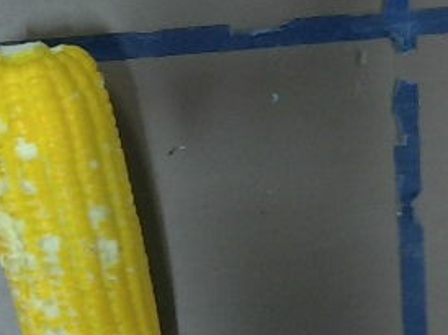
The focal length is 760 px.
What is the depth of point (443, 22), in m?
0.283
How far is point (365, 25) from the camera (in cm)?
28.2
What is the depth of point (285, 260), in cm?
29.8
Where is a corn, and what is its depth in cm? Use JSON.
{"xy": [66, 260], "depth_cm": 24.5}
